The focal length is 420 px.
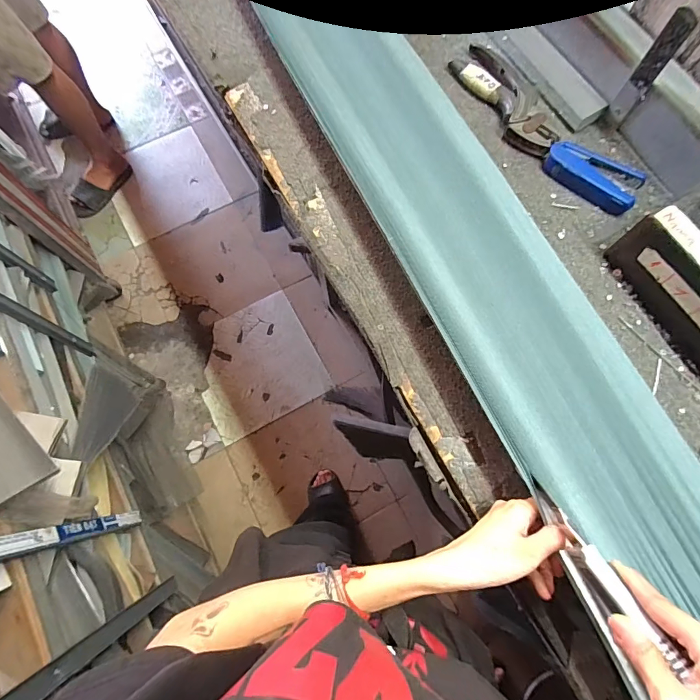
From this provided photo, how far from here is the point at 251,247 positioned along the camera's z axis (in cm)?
147.5

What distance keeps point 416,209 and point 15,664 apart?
69.8 cm

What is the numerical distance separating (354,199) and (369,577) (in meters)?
0.401

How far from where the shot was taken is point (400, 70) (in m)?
0.497

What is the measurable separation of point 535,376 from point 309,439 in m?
0.986

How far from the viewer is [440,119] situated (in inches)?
18.87

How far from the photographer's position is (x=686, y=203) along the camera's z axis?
0.410 meters

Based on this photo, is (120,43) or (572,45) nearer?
(572,45)

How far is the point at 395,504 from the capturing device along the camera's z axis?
1250 millimetres

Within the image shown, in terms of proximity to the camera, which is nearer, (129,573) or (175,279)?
(129,573)

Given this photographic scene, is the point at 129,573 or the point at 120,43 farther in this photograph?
the point at 120,43

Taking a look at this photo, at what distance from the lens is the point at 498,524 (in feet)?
1.205

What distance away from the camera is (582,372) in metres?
0.398

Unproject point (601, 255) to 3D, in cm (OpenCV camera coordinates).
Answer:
(29.1, -11.0, 48.1)

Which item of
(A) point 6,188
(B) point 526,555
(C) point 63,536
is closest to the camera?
(B) point 526,555

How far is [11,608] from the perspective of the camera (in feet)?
1.638

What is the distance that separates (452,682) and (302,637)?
13.4 centimetres

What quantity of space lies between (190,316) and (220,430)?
405 millimetres

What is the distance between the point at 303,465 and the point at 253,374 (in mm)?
340

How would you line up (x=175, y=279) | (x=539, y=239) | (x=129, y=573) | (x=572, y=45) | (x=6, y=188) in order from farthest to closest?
(x=175, y=279)
(x=6, y=188)
(x=129, y=573)
(x=572, y=45)
(x=539, y=239)

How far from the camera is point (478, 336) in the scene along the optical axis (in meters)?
0.414

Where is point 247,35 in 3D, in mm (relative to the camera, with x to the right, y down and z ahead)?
(-140, -427, 565)

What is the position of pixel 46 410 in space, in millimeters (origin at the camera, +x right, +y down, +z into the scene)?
(-544, 109, 746)
